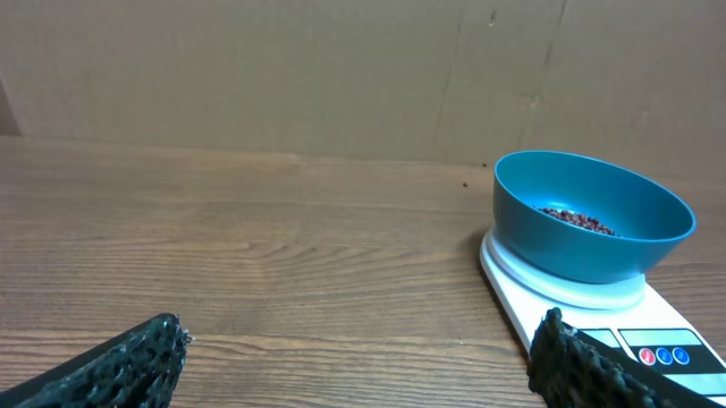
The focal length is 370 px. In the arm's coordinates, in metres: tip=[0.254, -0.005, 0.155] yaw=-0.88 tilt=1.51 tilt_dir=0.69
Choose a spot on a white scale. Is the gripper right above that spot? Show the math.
White scale: at (621, 312)
Spot straight below the gripper: below the picture
Gap right in the picture ~ 0.238 m
Gap up in the picture ~ 0.165 m
Picture right, in the arm's axes = (cos(yaw), sin(yaw)) = (cos(-0.88), sin(-0.88)) = (0.637, -0.771)
Picture up, in the arm's axes = (-sin(yaw), cos(yaw)) = (0.771, 0.637)
Move = gap right * picture right + gap up * picture up = 0.238 * (0.637, -0.771) + 0.165 * (0.771, 0.637) = (0.279, -0.078) m
Target = tip + move = (0.254, -0.005) + (0.279, -0.078) = (0.533, -0.083) m
Distance to move = sqrt(0.279**2 + (-0.078)**2) = 0.290 m
Lined up (within 0.02 m)? 0.290 >= 0.02, so no
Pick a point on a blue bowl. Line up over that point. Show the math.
Blue bowl: at (558, 180)
Spot straight below the gripper: below the picture
Gap right in the picture ~ 0.229 m
Gap up in the picture ~ 0.313 m
Picture right, in the arm's axes = (cos(yaw), sin(yaw)) = (cos(-0.88), sin(-0.88)) = (0.637, -0.771)
Picture up, in the arm's axes = (-sin(yaw), cos(yaw)) = (0.771, 0.637)
Move = gap right * picture right + gap up * picture up = 0.229 * (0.637, -0.771) + 0.313 * (0.771, 0.637) = (0.387, 0.023) m
Target = tip + move = (0.254, -0.005) + (0.387, 0.023) = (0.641, 0.018) m
Distance to move = sqrt(0.387**2 + 0.023**2) = 0.388 m
Lined up before the move (within 0.02 m)? 0.388 >= 0.02, so no
